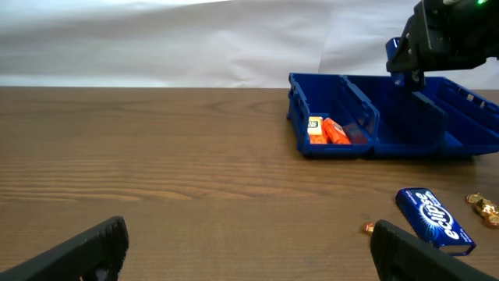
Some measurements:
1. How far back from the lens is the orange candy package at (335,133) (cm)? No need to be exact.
40
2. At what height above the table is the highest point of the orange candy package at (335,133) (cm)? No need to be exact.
4
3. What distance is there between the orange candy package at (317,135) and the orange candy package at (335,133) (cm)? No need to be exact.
3
